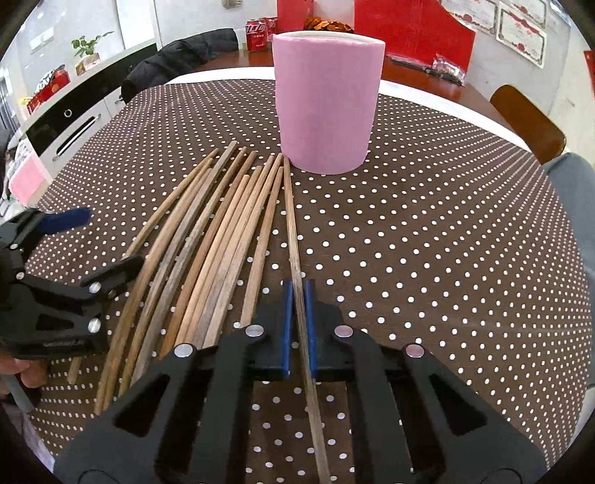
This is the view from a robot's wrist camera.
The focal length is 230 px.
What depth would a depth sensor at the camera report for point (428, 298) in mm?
122
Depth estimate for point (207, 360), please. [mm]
65
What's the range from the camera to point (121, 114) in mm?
322
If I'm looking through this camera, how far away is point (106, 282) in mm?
92
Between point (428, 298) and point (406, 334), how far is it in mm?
27
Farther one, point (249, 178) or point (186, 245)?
point (249, 178)
